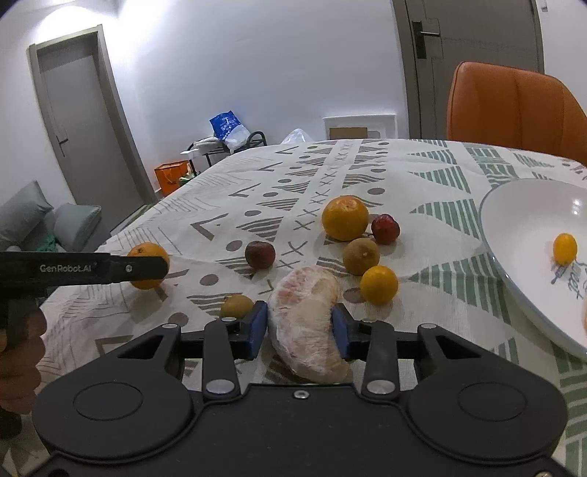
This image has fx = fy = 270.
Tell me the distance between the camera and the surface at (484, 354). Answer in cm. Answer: It's 6.2 centimeters away.
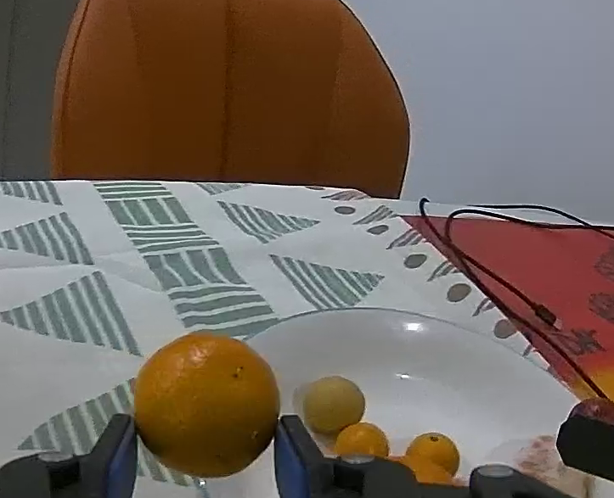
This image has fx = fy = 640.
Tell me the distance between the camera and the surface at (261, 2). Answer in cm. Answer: It's 77.7 centimeters away.
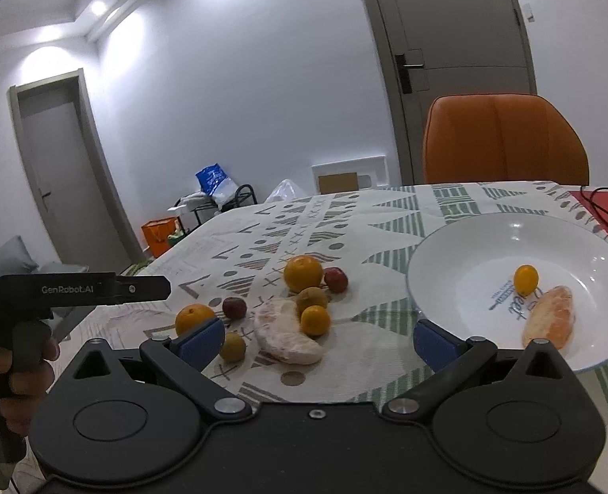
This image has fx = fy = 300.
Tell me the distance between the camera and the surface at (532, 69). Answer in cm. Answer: It's 104.2 centimeters away.
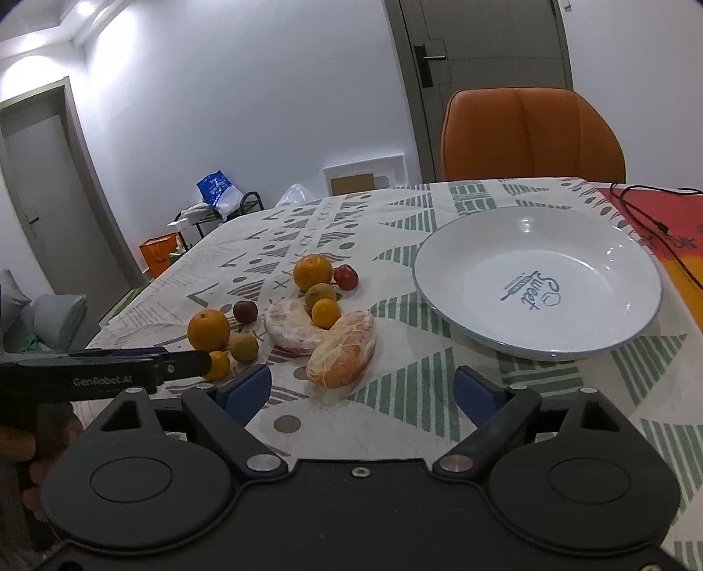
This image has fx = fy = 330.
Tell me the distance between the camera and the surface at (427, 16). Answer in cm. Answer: It's 118.5 centimeters away.
